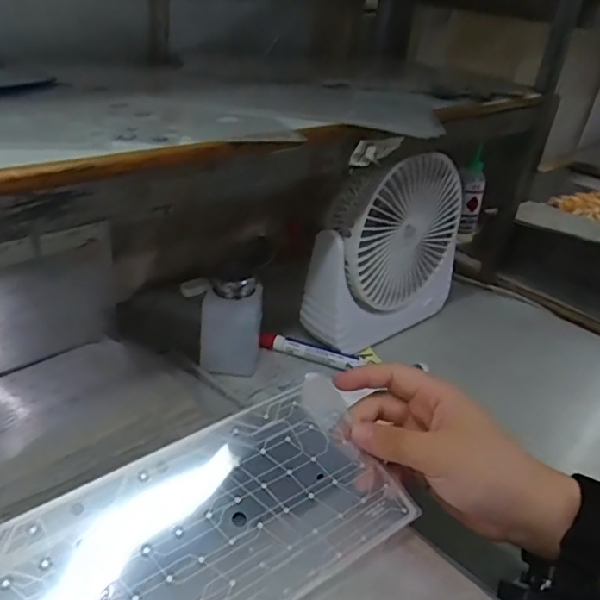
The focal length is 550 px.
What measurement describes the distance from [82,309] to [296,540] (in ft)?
1.021

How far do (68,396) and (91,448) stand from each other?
0.236ft

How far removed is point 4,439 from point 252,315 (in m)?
0.231

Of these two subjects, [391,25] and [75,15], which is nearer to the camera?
[75,15]

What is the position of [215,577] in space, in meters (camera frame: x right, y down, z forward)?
(-0.046, 0.151, 0.301)

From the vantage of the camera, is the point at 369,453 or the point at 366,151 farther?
the point at 366,151

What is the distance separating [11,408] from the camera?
426 millimetres

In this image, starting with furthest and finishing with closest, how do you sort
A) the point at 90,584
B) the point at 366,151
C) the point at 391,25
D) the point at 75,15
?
the point at 391,25 > the point at 75,15 > the point at 366,151 > the point at 90,584

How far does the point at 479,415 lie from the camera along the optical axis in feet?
1.166

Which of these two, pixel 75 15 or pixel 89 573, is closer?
pixel 89 573

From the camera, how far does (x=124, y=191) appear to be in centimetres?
29.3

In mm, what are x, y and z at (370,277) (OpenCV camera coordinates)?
(70, -23, 552)

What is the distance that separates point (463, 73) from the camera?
29.62 inches

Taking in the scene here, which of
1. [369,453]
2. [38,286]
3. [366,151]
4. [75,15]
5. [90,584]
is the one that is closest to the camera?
[90,584]

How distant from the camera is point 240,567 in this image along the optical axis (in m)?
0.307

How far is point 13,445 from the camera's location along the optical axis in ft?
1.292

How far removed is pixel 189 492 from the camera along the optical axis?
0.324 m

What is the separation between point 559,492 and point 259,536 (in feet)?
0.594

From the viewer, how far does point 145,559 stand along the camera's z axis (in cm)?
29.9

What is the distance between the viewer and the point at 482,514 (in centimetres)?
34.6

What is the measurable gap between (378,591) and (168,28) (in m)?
0.554

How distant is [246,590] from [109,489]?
95 mm

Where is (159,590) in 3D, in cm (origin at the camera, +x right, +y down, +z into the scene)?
(-7.4, 15.3, 29.2)
